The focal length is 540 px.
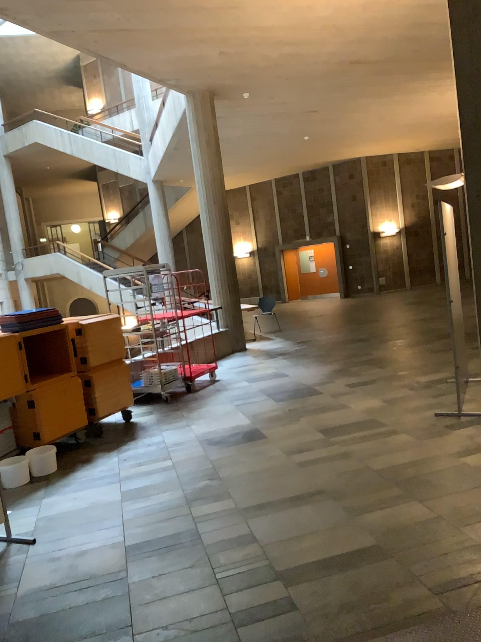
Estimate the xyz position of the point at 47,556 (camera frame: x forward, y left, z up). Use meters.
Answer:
(3.25, 1.18, -1.44)

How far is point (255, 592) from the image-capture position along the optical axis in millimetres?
2660

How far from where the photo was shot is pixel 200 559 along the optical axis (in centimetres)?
301

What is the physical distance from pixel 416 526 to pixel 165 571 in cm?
142

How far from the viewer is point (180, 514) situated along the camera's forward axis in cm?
358

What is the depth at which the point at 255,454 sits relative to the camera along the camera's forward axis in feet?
14.7

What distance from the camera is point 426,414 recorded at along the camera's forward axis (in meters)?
4.86

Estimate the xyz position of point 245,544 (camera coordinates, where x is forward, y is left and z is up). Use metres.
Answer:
(3.10, -0.02, -1.30)

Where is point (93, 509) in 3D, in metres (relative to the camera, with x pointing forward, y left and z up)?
(3.85, 1.07, -1.36)

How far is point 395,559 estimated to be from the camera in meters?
2.75

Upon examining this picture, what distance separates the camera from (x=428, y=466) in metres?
3.80

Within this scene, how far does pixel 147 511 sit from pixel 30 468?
1.38m

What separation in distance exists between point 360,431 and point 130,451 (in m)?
2.10

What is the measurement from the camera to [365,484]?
3.67 metres

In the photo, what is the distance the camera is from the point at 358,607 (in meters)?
2.44
